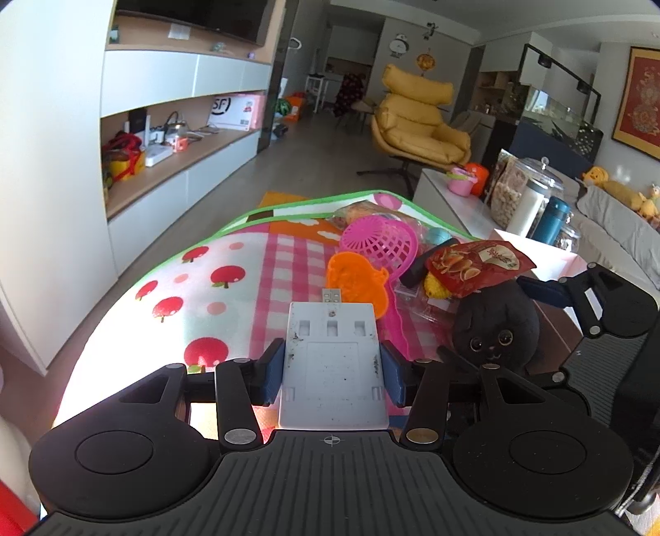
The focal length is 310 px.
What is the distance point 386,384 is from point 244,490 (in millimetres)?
82

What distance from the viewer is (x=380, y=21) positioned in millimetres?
4409

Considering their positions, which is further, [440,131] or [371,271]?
[440,131]

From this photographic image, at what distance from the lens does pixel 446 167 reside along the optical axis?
1.972 meters

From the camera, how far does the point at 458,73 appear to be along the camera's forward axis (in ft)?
15.277

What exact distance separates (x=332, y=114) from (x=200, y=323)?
5589 mm

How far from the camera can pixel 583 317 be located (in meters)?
0.142

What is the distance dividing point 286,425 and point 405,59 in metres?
6.350

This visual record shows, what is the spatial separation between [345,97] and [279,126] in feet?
4.785

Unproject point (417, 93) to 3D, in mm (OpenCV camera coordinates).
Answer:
(730, -1512, 2234)

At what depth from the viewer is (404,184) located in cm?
242.4

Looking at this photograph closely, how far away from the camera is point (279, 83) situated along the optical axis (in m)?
2.264

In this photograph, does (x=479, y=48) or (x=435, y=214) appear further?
(x=479, y=48)

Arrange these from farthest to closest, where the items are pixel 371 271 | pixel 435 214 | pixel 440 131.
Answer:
1. pixel 440 131
2. pixel 435 214
3. pixel 371 271

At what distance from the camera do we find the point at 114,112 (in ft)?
2.094

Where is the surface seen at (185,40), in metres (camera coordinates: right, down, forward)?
(-0.678, -1.079, 1.017)

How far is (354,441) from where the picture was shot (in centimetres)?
5.9

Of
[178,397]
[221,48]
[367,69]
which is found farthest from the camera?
[367,69]

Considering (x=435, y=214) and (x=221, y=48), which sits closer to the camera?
(x=435, y=214)

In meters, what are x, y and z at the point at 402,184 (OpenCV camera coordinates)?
(0.577, -0.702, 2.390)

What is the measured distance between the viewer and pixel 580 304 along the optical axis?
0.151 m

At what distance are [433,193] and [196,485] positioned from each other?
49.98 inches

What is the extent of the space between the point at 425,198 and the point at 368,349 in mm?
1248
